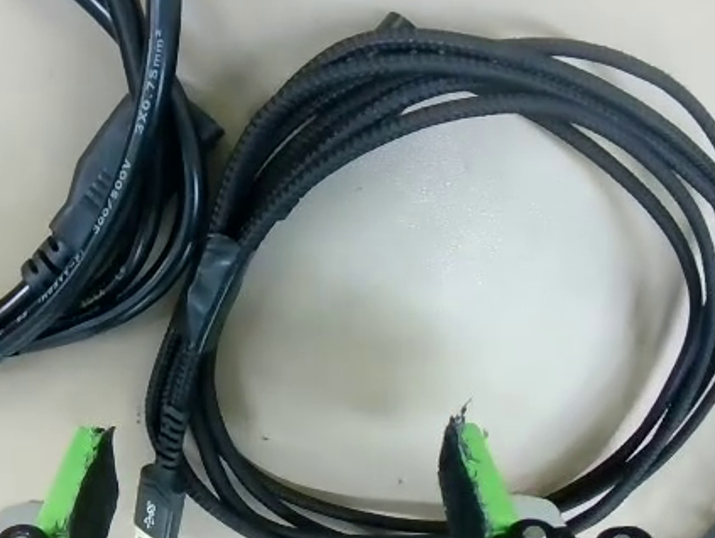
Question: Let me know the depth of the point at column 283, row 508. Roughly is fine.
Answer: 7 inches.

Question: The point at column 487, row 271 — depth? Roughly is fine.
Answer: Roughly 7 inches from the viewpoint.

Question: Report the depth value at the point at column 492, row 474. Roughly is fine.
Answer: Roughly 5 inches.

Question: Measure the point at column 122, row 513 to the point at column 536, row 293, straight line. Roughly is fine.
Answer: The distance is about 6 inches.

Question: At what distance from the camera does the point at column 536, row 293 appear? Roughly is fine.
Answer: The point at column 536, row 293 sits about 7 inches away.

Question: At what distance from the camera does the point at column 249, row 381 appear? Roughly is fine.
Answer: Its depth is about 7 inches.

